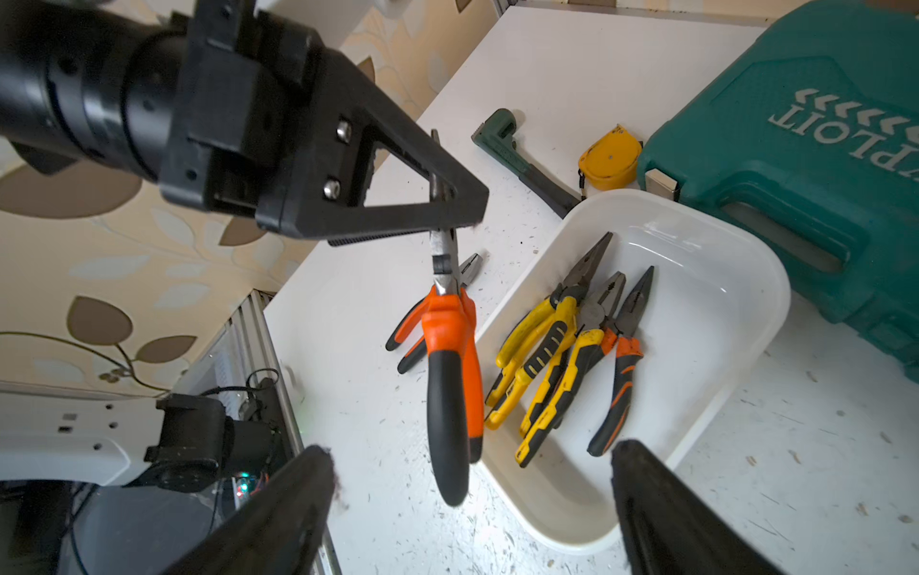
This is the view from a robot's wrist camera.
- the yellow tape measure left/right of gripper: right
- the white storage box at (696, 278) offset left or right of the fingertips (m; positive means left): -0.20
- gripper translation to the green pipe wrench (m; count left and down and forward as positive): [-0.06, -0.03, 0.37]
- axial distance tip to the yellow tape measure (m): 0.30
- the white storage box ahead of fingertips along the gripper's pointing direction (m): 0.19
- vertical end effector jog to the yellow tape measure in wrist frame (m; positive means down): -0.04
